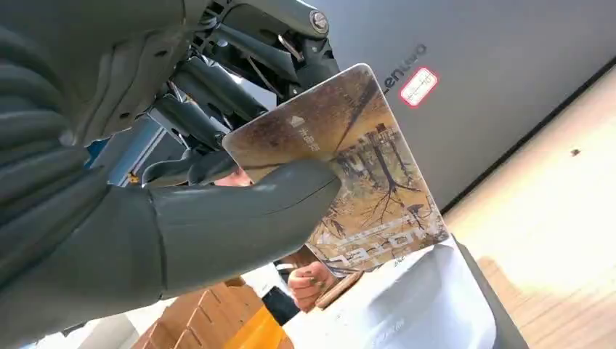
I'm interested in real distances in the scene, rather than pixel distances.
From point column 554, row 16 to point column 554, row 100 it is 7.9 cm.
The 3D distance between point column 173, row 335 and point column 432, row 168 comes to 35.5 cm.
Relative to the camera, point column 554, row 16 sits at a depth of 29.6 cm.
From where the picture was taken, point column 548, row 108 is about 31.1 cm away.
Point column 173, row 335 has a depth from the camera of 36.7 cm.
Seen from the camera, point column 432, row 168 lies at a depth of 33.8 cm.
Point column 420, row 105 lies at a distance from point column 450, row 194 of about 10.1 cm.
